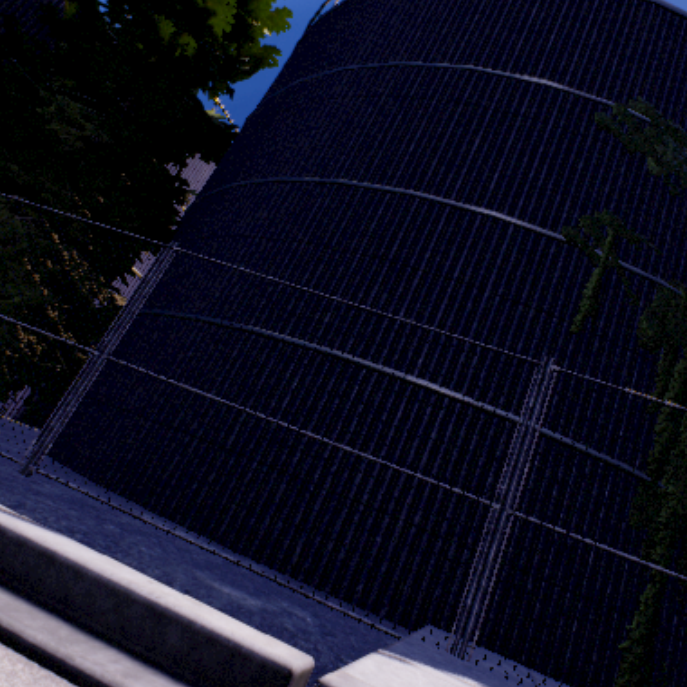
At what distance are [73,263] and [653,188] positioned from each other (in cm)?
1229

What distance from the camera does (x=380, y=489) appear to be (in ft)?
26.0

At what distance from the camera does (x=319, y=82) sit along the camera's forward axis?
12506 mm

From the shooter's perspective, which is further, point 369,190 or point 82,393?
point 369,190

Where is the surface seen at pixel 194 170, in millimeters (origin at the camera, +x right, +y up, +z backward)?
(-5670, 6845, -23164)

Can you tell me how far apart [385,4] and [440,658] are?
42.3 ft

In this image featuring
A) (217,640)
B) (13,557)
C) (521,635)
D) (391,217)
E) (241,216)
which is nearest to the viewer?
(217,640)

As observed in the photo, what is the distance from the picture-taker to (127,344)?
1155 centimetres

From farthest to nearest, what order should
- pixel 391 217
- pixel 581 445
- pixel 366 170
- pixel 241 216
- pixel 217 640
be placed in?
pixel 241 216 > pixel 366 170 > pixel 391 217 > pixel 581 445 > pixel 217 640

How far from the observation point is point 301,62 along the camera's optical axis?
14.1m

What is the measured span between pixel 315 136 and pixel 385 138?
65.5 inches

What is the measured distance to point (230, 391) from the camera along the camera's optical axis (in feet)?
30.3

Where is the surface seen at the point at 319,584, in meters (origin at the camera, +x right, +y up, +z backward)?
(-0.25, -2.99, -7.68)

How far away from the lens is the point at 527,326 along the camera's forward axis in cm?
848

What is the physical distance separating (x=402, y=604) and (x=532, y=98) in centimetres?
853

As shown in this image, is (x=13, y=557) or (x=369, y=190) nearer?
(x=13, y=557)

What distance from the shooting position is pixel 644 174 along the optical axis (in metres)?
9.31

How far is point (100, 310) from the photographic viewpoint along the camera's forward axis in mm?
12455

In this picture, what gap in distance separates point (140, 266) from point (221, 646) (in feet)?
69.7

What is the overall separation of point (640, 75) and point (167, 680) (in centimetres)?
1162

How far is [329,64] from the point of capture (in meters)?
12.7

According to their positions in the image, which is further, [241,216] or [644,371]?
[241,216]

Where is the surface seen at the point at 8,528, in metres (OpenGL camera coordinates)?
(-1.62, -0.89, -3.24)
